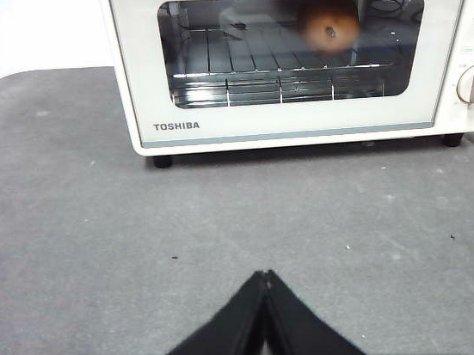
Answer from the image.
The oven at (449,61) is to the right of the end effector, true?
yes
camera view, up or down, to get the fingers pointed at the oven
up
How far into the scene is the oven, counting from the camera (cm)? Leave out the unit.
35.7
